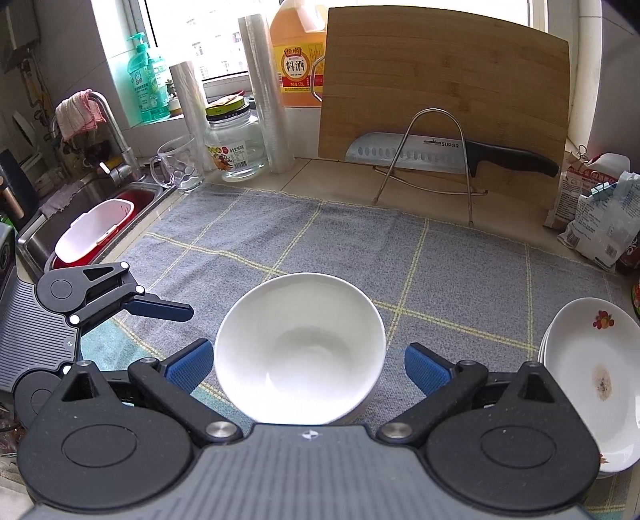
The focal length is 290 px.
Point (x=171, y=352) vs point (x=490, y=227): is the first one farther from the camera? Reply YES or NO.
NO
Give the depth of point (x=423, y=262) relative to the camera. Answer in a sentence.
Point (x=423, y=262) is at a depth of 12.9 in.
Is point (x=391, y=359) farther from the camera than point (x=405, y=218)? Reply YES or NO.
NO
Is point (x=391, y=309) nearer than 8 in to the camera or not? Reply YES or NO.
NO
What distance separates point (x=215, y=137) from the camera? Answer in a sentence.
In this image, the depth of point (x=215, y=137) is roughly 18.2 in.
